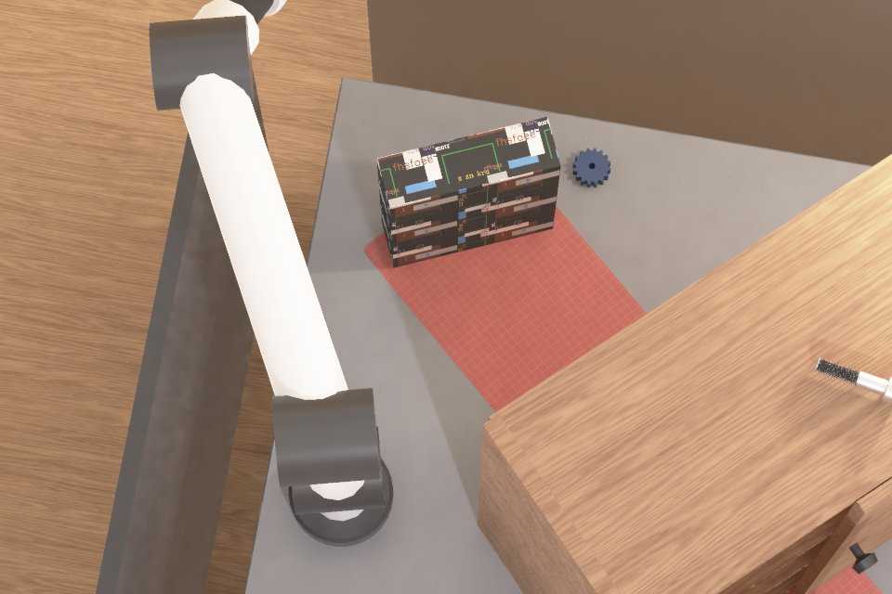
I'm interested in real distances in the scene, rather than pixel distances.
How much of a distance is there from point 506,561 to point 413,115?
53.6 centimetres

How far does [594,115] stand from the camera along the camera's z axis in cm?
453.0

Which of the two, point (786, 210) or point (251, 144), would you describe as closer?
point (251, 144)

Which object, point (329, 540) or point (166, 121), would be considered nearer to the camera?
point (329, 540)

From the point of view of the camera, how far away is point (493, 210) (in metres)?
3.706

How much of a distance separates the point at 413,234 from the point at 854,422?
698 millimetres

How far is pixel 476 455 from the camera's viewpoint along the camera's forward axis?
380.4cm

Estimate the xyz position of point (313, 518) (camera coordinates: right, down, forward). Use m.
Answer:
(-0.146, 0.245, 3.753)

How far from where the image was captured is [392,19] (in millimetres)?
4267

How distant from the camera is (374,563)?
148.70 inches

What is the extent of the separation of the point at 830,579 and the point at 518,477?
2.296 feet

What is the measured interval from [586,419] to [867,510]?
0.905 feet

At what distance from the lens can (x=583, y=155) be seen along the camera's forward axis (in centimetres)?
386.4

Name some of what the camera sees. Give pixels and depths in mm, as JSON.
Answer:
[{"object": "box", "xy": [468, 191], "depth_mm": 3599}]

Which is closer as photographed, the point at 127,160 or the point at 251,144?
the point at 251,144

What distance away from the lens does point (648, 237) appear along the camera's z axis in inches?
151.96

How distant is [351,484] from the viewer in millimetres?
3469

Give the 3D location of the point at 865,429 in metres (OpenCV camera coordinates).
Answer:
(0.395, 0.125, 3.194)
